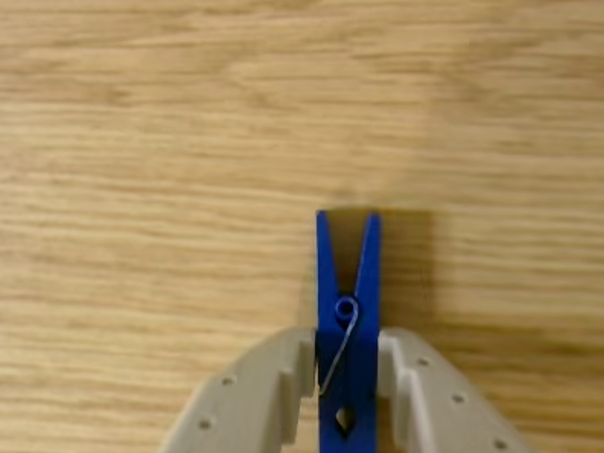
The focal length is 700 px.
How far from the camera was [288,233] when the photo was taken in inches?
5.17

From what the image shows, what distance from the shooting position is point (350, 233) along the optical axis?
0.129 meters

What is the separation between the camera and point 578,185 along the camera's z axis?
122 millimetres

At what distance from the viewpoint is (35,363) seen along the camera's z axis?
134 millimetres

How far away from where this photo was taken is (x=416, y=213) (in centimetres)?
12.7

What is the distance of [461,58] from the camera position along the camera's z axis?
4.95 inches
